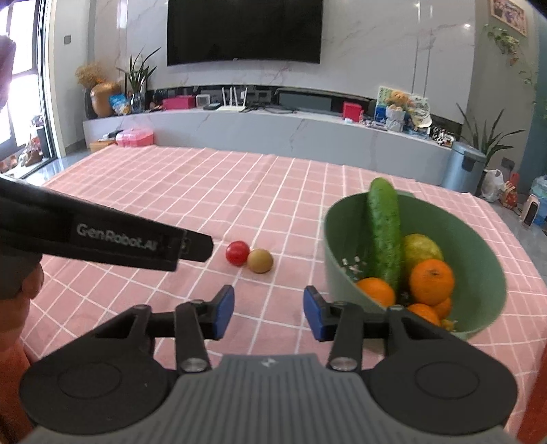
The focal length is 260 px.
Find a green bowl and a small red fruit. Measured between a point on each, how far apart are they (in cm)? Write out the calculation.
Green bowl: pixel (479, 295), depth ~ 18.8 cm
Small red fruit: pixel (238, 250), depth ~ 27.6 cm
Offset across the image ~ 24.9 cm
Depth offset = 27.6 - 18.8 = 8.8 cm
Total distance = sqrt(offset across the image**2 + depth offset**2) = sqrt(24.9**2 + 8.8**2) = 26.4 cm
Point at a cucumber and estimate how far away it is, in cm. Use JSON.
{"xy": [382, 199], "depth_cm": 23.9}
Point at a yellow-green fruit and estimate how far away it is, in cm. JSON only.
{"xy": [420, 248], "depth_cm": 22.4}
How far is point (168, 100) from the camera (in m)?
1.807
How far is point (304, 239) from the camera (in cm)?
32.6
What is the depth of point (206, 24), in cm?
137.5
